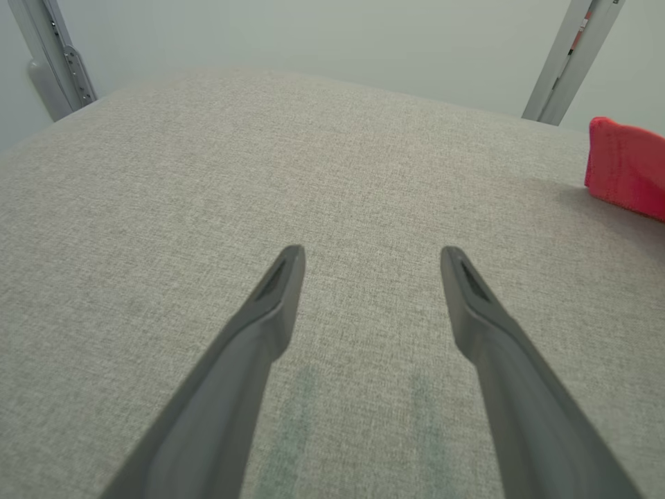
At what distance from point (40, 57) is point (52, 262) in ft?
2.483

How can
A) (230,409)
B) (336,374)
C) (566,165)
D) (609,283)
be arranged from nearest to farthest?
(230,409)
(336,374)
(609,283)
(566,165)

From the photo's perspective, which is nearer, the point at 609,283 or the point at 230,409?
the point at 230,409

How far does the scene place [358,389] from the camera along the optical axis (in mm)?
141

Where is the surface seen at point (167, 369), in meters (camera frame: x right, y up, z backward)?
(-0.068, -0.050, -0.146)

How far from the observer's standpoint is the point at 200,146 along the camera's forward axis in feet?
0.828

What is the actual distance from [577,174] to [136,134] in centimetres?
35.0

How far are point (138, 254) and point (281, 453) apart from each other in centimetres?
12.3

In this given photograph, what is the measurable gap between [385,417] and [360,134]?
8.47 inches

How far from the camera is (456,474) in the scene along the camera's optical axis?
12.3 centimetres

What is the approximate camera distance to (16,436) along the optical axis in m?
0.130

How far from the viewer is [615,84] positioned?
52.1 cm

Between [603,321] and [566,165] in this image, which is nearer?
[603,321]

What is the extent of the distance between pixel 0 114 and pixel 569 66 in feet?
3.307

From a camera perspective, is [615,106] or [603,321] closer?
[603,321]

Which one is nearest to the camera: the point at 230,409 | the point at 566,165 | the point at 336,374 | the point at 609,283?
the point at 230,409

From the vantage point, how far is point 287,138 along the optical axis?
26.4 centimetres

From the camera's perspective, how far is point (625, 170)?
0.196 m

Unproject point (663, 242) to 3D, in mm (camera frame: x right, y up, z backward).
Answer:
(221, 4, -200)

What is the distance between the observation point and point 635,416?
0.132 m

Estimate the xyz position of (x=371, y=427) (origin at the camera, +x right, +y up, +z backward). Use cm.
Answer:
(1.6, -7.0, -13.3)

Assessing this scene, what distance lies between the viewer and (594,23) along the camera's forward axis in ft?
1.555

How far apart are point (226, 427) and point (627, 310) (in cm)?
20.5
